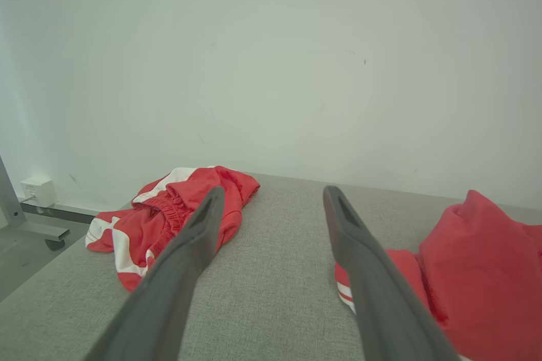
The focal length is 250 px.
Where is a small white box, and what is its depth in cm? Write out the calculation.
Location: (38, 192)
Edge pixels: (34, 177), (45, 207)
Apparent size = √((45 − 34)² + (207 − 177)²) = 32 px
Physical size ≈ 10.5 cm
Distance = focal length × physical size ÷ apparent size = 250 × 10.5 ÷ 32 = 82.0 cm
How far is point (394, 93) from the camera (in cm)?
57.0
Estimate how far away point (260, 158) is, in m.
0.669
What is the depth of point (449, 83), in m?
0.546
